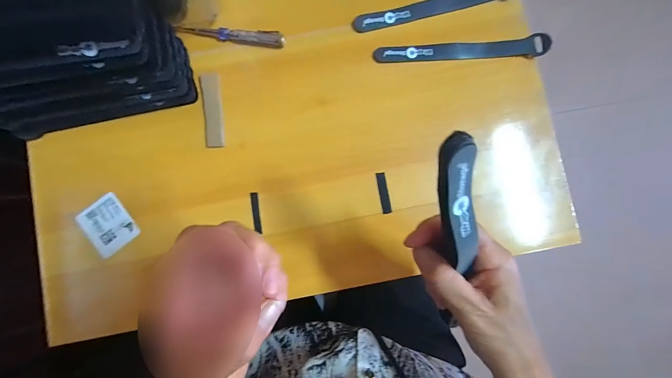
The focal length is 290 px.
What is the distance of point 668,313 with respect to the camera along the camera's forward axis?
3.048 feet

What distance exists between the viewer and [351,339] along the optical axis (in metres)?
0.319

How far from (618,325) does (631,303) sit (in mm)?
91

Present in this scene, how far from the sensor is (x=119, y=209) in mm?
332

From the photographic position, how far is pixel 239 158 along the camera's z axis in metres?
0.335

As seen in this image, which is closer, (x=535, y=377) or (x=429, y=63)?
(x=535, y=377)

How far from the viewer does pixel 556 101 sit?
1454 millimetres

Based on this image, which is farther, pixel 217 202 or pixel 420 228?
pixel 217 202

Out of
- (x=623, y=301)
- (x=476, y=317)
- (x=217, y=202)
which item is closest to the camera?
(x=476, y=317)

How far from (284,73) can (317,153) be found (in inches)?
3.95

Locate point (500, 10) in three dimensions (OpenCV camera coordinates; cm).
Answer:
(19.9, -21.6, 35.4)

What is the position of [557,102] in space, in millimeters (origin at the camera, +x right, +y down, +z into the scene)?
(1099, -431, 1454)

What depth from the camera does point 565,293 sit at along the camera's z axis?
1185 millimetres

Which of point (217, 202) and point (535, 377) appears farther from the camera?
point (217, 202)

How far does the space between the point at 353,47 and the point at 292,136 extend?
127 millimetres

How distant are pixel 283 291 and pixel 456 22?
36.1 centimetres

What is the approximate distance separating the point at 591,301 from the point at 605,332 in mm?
103

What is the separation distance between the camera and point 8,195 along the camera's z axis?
1.364 feet

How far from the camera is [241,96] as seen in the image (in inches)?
13.23

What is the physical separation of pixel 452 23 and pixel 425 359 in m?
0.384

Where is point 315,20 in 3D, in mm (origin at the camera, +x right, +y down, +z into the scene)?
(-26, -218, 378)

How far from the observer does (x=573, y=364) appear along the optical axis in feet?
3.698

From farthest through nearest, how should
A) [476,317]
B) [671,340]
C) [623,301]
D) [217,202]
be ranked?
1. [623,301]
2. [671,340]
3. [217,202]
4. [476,317]
